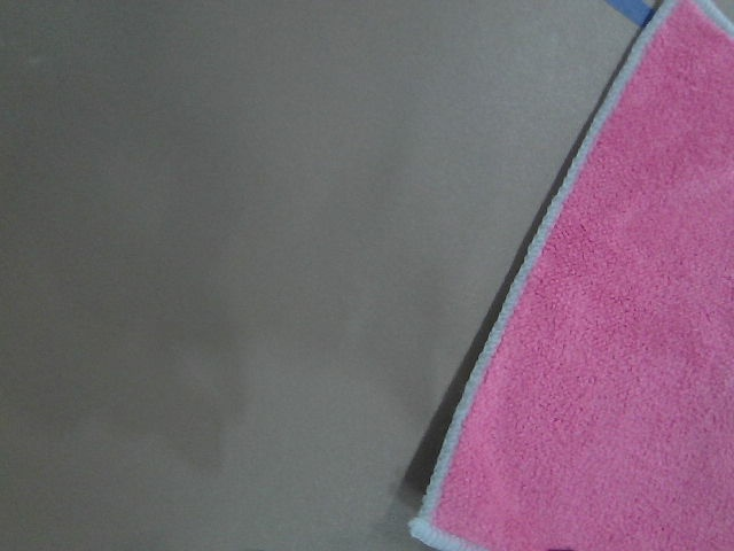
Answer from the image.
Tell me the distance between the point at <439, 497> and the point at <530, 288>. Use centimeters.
Straight line: 8.5 centimetres.

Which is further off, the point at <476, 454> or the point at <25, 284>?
The point at <476, 454> is farther.

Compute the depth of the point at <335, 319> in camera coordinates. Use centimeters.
About 19.3 centimetres from the camera.

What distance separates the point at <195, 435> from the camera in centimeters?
Estimated at 18.4 centimetres.

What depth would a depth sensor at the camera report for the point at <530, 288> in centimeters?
The camera is 20.4 centimetres from the point at <530, 288>.

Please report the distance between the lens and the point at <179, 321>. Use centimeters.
18.2 centimetres or so.

